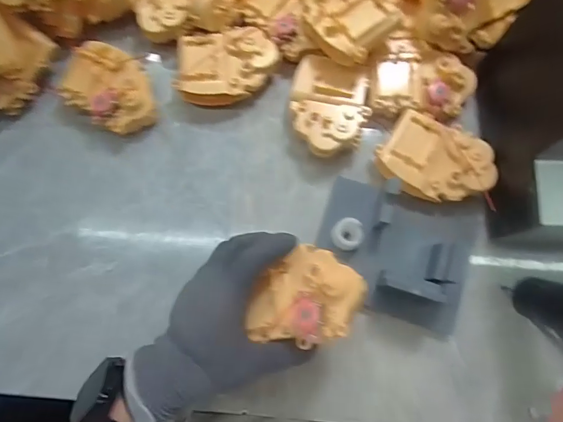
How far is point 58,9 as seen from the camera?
37.4 centimetres

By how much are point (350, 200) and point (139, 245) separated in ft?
0.683

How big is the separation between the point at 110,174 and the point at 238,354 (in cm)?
23.0

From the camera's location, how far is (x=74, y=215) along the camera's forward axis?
1.240 ft

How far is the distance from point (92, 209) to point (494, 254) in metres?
0.386

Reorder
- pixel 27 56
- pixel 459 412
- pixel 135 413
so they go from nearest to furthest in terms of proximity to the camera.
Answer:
1. pixel 135 413
2. pixel 459 412
3. pixel 27 56

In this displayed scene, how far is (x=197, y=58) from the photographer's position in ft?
1.243

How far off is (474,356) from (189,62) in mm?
380

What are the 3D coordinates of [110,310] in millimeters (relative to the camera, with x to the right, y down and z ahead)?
(-158, 92, 355)

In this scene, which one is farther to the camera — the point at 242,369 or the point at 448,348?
the point at 448,348

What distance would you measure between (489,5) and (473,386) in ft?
1.100

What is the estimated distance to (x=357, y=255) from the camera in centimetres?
35.3

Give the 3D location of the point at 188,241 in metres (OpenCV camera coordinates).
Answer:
(-0.090, 0.030, 0.372)

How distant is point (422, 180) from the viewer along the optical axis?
34.4 cm

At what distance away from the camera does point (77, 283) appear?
1.180ft

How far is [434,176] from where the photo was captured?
0.346 meters

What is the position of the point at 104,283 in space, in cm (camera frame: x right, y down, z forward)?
(-16.5, 6.8, 36.0)

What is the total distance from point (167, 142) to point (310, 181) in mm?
153

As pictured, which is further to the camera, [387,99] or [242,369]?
[387,99]

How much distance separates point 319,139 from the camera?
353 mm

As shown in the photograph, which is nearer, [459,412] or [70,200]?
[459,412]

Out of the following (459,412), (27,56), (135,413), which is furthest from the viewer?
(27,56)

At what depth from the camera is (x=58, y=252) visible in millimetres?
368
